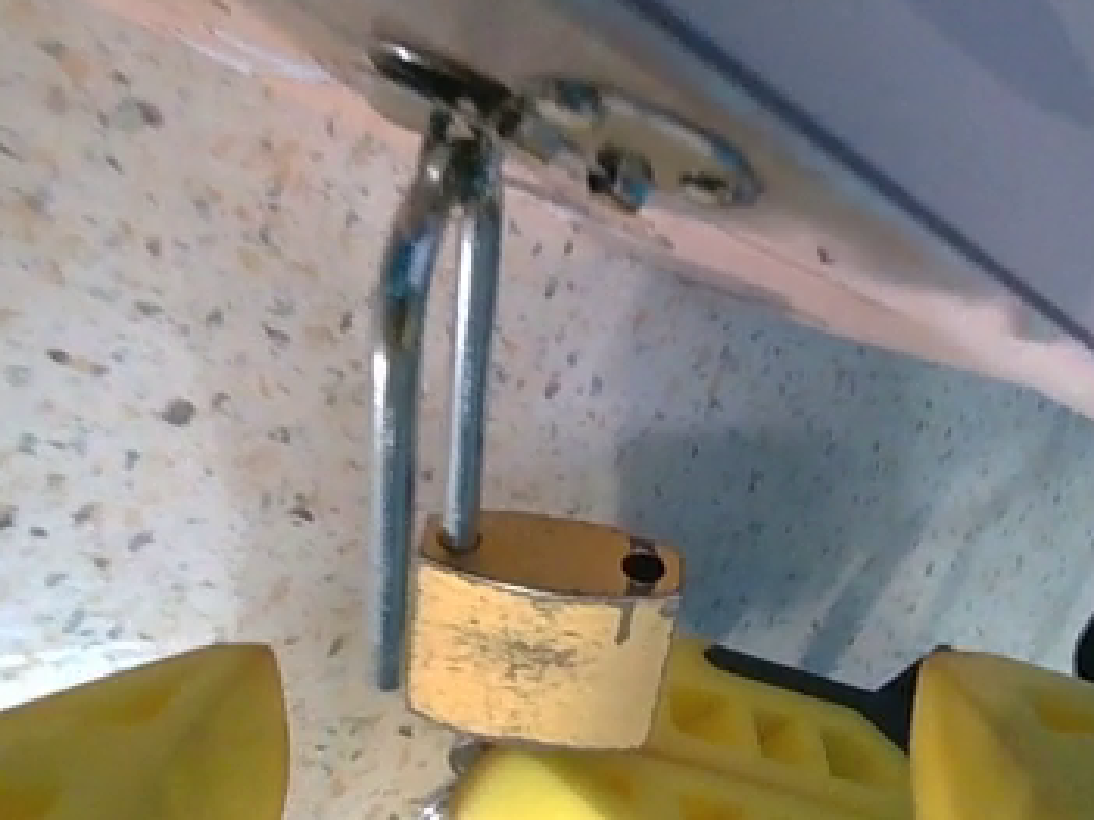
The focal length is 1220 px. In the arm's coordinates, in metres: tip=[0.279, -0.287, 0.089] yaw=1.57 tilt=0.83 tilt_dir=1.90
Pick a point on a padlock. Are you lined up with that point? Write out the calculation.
Padlock: at (534, 643)
Where the gripper would land if lowered straight down: (138, 452)
Error right in the picture: about 0.021 m
Error up in the picture: about -0.016 m
Picture right, in the arm's axes = (cos(yaw), sin(yaw)) = (cos(1.57), sin(1.57)) = (0.001, 1.000)
Picture up, in the arm's axes = (-sin(yaw), cos(yaw)) = (-1.000, 0.001)
Move = error right * picture right + error up * picture up = 0.021 * (0.001, 1.000) + (-0.016) * (-1.000, 0.001) = (0.016, 0.021) m
Goal = tip + move = (0.279, -0.287) + (0.016, 0.021) = (0.295, -0.266) m
Length of the move = sqrt(0.016^2 + 0.021^2) = 0.026 m
Lined up (within 0.02 m)? 0.026 >= 0.02, so no
